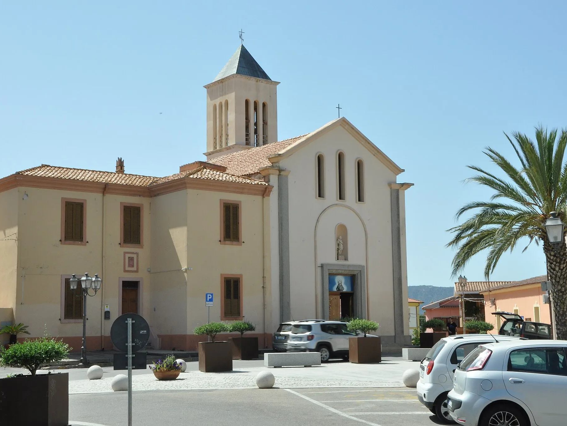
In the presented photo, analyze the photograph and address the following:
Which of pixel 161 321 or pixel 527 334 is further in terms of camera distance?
pixel 161 321

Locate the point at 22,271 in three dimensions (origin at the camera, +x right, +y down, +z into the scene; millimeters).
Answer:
(-10303, 2301, 30420)

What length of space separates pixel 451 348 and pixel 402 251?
83.8 ft

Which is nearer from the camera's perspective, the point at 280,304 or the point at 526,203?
the point at 526,203

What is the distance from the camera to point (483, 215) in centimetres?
2607

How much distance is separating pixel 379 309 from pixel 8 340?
17030mm

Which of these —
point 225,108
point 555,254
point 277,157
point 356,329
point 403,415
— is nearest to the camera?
point 403,415

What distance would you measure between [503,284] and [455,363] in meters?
49.3

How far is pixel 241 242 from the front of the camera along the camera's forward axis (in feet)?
109

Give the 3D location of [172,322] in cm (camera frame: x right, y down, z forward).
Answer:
(-461, 456, 3215)

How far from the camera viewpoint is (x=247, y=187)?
33551mm

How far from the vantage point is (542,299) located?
44243 mm

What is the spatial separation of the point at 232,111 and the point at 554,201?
85.2ft

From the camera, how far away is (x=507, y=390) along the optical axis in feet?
35.2

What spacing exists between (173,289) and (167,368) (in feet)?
39.4

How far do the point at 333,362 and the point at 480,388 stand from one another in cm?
1773

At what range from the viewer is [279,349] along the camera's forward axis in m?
29.3

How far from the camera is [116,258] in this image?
3270 cm

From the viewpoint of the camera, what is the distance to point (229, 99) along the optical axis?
157 ft

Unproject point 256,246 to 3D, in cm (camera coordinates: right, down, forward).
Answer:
(-117, 144, 3374)

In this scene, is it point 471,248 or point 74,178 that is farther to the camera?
point 74,178

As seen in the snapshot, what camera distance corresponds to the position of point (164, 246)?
33.0 meters

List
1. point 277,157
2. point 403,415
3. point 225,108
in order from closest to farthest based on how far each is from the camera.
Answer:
point 403,415, point 277,157, point 225,108
